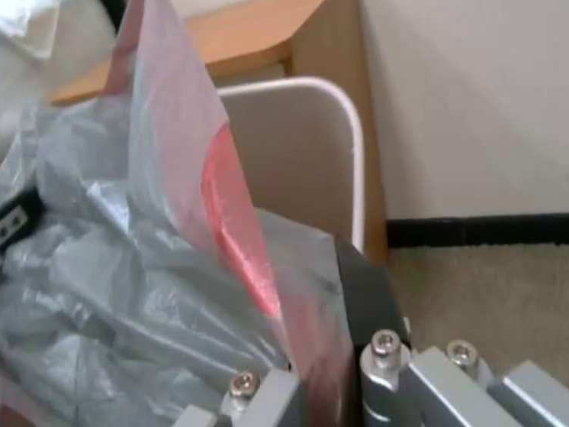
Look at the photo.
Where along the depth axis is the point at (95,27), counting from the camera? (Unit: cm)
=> Roughly 72.4 cm
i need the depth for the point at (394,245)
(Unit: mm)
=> Roughly 823 mm
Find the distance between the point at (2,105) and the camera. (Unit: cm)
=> Roughly 57.1 cm
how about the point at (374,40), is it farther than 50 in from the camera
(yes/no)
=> No
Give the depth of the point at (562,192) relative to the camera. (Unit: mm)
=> Roughly 641 mm
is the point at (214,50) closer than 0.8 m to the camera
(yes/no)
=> Yes
